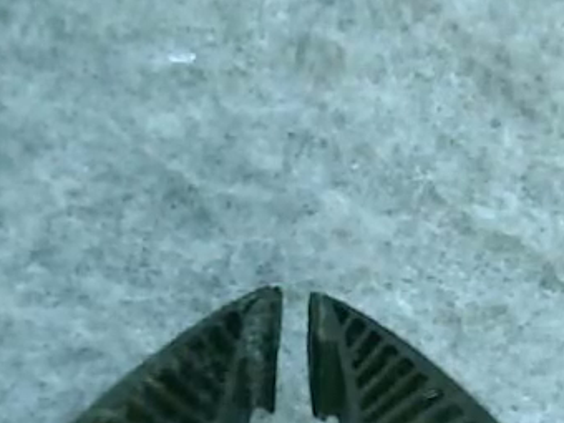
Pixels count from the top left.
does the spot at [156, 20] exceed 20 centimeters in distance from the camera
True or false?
false
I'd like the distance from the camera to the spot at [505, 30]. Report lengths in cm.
Its depth is about 13.5 centimeters.
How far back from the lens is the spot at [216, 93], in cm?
It's about 13.5 centimeters away.
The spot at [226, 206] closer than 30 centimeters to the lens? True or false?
true
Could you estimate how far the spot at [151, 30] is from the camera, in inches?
Close to 5.4 inches.
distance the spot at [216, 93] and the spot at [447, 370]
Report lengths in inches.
My estimate is 2.5 inches.
